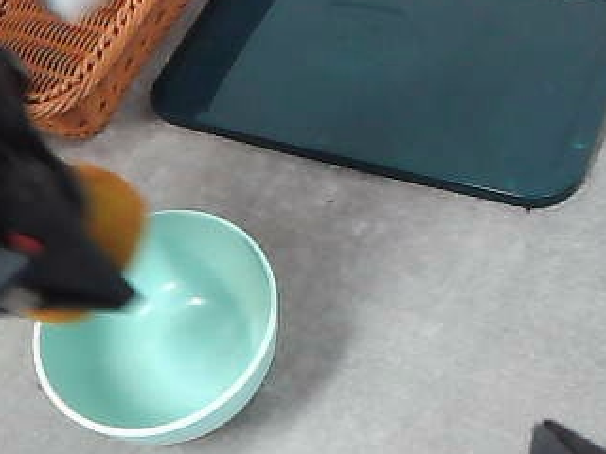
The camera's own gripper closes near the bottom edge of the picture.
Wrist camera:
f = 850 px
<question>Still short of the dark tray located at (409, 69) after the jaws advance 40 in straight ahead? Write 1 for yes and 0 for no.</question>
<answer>0</answer>
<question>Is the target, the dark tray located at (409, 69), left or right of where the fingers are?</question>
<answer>Right.</answer>
